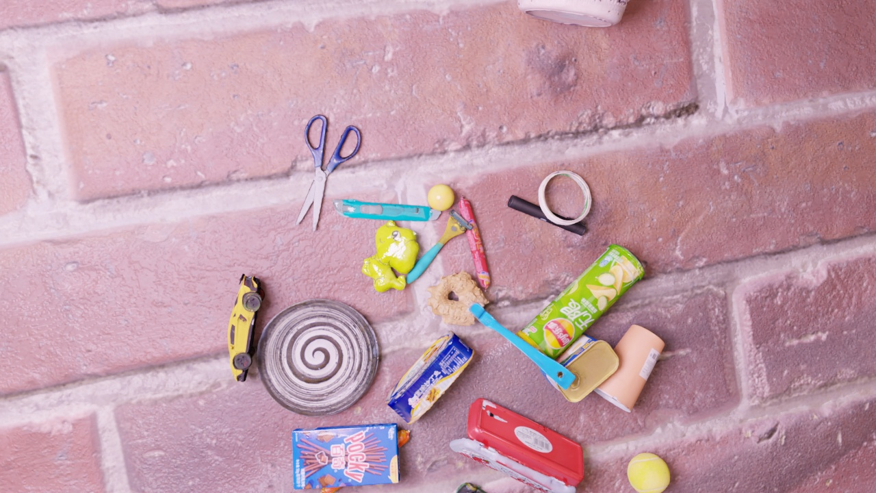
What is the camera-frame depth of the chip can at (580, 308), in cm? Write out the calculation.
Edges: (534, 347), (633, 254)
Physical size parallel to the image plane: about 21.0 cm
Size in pixels = sqrt((633 - 534)^2 + (347 - 254)^2) = 136 px
Focal length: about 630 px
Depth = focal length * physical size / size in pixels = 630 * 21.0 / 136 = 97.3 cm
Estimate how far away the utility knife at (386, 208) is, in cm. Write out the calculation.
Edges: (334, 206), (439, 215)
Physical size parallel to the image plane: about 15.8 cm
Size in pixels = sqrt((439 - 334)^2 + (215 - 206)^2) = 105 px
Depth = focal length * physical size / size in pixels = 630 * 15.8 / 105 = 94.8 cm
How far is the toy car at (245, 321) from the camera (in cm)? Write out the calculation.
Edges: (254, 276), (236, 379)
Physical size parallel to the image plane: about 15.0 cm
Size in pixels = sqrt((254 - 236)^2 + (379 - 276)^2) = 105 px
Depth = focal length * physical size / size in pixels = 630 * 15.0 / 105 = 90.0 cm
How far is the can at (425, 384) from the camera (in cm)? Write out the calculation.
Edges: (463, 341), (397, 413)
Physical size parallel to the image plane: about 14.7 cm
Size in pixels = sqrt((463 - 397)^2 + (413 - 341)^2) = 98 px
Depth = focal length * physical size / size in pixels = 630 * 14.7 / 98 = 94.5 cm
